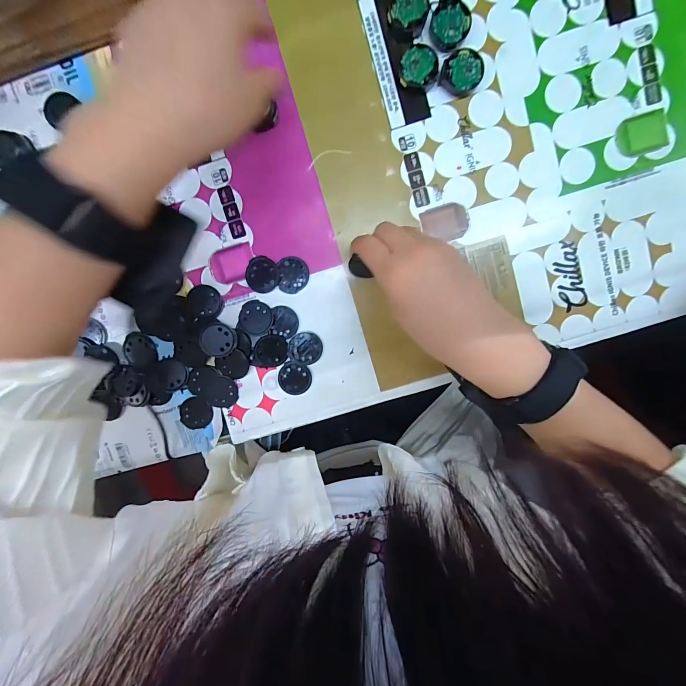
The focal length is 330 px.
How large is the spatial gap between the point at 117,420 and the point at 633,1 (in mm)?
548

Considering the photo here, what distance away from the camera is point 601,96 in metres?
0.261

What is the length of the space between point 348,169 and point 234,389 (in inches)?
8.41

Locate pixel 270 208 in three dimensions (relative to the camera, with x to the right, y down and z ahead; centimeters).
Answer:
(-6.1, -11.4, 27.9)

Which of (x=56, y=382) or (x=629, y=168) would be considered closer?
(x=56, y=382)

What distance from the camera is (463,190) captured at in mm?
273

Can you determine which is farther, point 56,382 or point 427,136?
point 427,136

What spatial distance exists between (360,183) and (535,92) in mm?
154

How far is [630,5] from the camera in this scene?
0.253 metres

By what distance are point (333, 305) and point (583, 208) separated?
22.2cm

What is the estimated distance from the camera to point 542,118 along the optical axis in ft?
0.870

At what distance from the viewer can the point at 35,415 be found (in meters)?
0.163

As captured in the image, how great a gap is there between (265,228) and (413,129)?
0.145 m

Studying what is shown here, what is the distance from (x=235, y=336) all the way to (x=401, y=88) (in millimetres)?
241

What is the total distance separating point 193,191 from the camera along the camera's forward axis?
0.919ft

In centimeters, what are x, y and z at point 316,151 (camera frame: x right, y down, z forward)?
(-2.2, -15.8, 27.3)

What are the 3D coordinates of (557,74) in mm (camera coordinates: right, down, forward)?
(168, -211, 259)

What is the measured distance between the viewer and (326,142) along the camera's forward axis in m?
0.272

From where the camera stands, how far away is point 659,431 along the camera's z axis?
523 mm

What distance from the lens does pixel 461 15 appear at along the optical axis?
0.247 m
